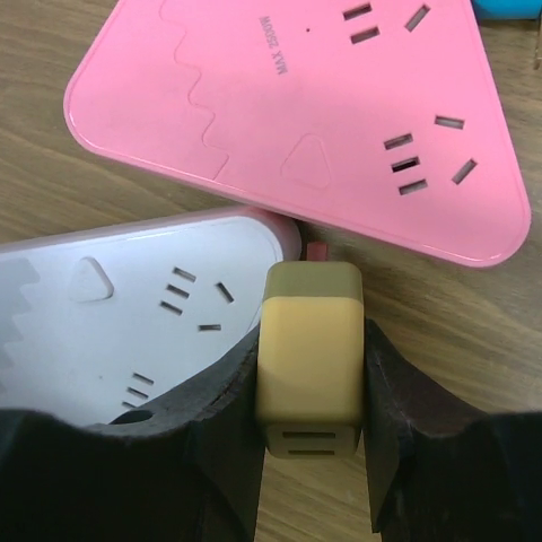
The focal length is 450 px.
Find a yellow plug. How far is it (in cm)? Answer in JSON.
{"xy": [309, 361], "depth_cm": 10.7}
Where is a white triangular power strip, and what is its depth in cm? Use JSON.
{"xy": [105, 328], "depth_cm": 14.6}
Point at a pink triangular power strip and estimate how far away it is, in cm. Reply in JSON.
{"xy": [308, 125], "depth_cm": 12.0}
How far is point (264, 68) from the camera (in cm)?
12.0
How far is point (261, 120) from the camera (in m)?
0.122
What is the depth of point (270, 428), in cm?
10.4
